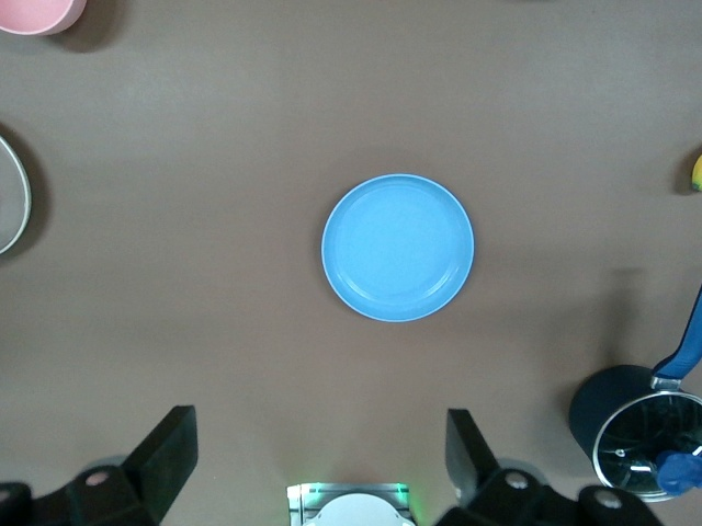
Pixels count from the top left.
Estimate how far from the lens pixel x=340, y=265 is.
580 mm.
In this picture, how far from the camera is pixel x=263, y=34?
513 mm.
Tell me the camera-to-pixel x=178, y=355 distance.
626 mm.
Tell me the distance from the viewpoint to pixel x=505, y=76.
524 mm.
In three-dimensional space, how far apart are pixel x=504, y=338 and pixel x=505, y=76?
354 mm.
